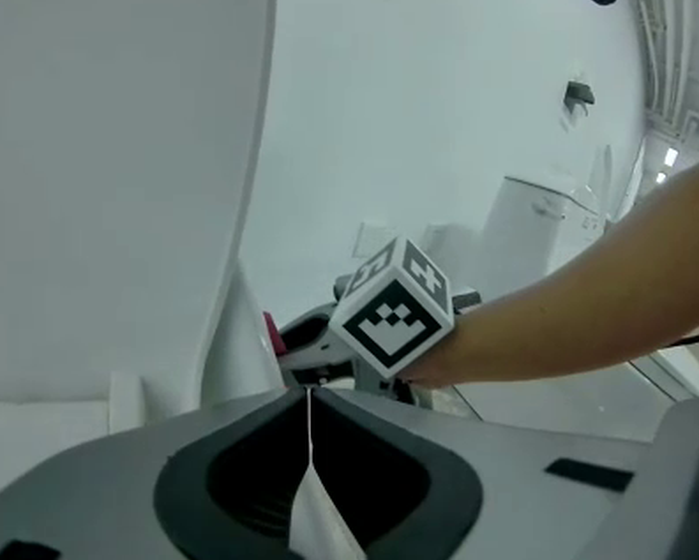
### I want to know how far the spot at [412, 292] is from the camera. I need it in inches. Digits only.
6.1

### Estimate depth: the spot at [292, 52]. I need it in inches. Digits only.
12.8

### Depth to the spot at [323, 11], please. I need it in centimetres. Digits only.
30.6

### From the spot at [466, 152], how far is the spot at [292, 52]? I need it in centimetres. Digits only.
52.4

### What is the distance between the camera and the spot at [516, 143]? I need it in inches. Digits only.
30.1

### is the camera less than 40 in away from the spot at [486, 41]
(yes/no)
Yes.

